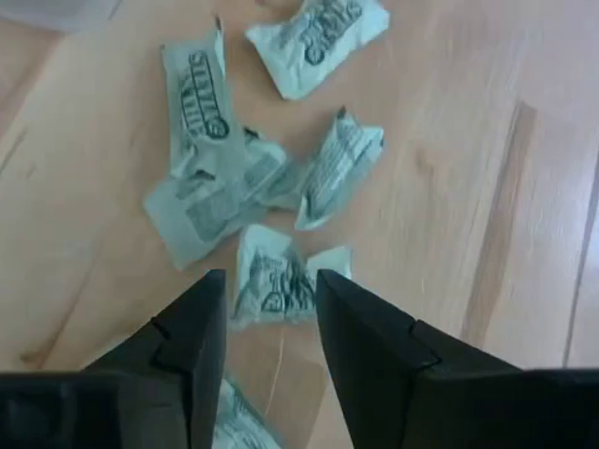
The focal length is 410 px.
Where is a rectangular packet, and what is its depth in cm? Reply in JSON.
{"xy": [351, 150], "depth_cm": 14.5}
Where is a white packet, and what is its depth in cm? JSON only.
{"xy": [276, 276], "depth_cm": 12.7}
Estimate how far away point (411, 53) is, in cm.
17.0
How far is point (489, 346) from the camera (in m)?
0.150
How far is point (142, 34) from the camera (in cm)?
15.1
